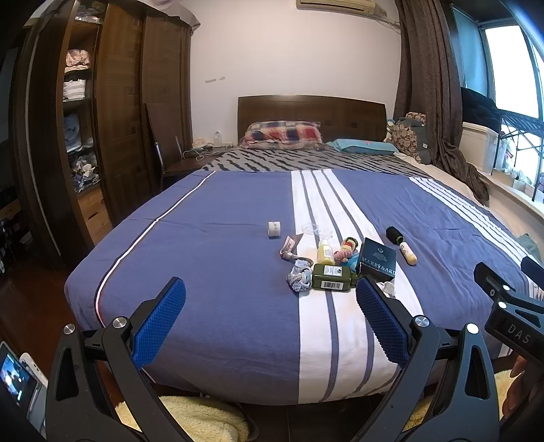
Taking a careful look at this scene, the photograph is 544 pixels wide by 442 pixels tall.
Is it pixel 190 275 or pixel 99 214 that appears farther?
pixel 99 214

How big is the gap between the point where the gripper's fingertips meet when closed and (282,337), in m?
0.174

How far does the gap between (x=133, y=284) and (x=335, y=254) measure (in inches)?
15.10

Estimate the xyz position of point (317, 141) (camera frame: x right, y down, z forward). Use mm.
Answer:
(345, -602, 1533)

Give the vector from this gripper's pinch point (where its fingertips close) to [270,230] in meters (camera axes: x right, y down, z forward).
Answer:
(-0.004, -0.010, 0.329)

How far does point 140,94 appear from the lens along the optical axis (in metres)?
1.139

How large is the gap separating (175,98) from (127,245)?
1.841 meters

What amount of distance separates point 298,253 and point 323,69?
1988mm

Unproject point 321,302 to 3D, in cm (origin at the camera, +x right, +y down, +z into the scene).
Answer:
(7.3, 12.5, 29.4)

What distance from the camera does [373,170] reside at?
1.057m

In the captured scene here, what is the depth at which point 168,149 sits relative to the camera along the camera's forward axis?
5.053 ft

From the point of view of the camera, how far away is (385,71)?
151.2 centimetres

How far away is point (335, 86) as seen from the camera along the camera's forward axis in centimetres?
168.2

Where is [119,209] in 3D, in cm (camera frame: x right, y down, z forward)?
(-106.7, -6.7, 117.8)

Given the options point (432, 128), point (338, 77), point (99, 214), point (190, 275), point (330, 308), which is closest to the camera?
point (330, 308)

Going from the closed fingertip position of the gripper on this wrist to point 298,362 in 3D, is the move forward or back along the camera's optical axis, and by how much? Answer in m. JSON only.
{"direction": "forward", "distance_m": 0.099}

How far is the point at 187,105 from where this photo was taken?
6.091 ft

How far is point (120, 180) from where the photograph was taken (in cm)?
115.8

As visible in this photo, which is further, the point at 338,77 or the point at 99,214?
the point at 338,77

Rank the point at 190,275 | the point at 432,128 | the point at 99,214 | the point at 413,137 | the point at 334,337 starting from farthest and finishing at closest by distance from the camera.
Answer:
the point at 413,137, the point at 432,128, the point at 99,214, the point at 190,275, the point at 334,337

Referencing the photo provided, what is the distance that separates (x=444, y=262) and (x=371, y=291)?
400 mm

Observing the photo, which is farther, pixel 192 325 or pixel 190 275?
pixel 190 275

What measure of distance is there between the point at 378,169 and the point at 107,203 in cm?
173.7

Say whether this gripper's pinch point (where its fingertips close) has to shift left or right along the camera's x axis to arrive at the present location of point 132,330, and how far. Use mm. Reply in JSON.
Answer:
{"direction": "left", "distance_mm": 53}

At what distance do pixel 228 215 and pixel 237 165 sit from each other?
65.9 cm

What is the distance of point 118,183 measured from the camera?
3.713 ft

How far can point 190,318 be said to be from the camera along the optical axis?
0.895 ft
